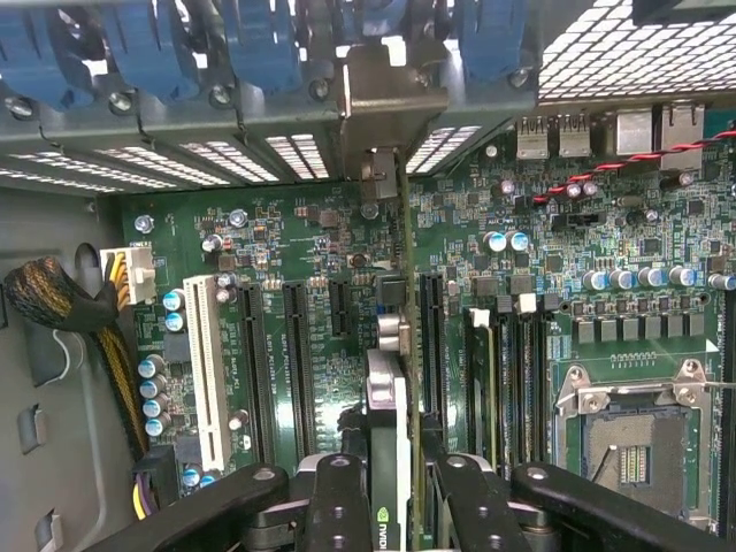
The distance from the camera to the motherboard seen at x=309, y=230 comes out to 20.4 cm.
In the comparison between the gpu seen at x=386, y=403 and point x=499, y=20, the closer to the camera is point x=499, y=20.
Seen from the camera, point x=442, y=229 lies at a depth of 20.5 cm.
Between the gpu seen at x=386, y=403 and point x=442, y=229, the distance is 9.9 cm.
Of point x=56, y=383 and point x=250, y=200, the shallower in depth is point x=56, y=383.
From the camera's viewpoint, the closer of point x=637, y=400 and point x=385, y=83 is point x=385, y=83.
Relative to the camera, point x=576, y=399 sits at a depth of 21.3 cm.
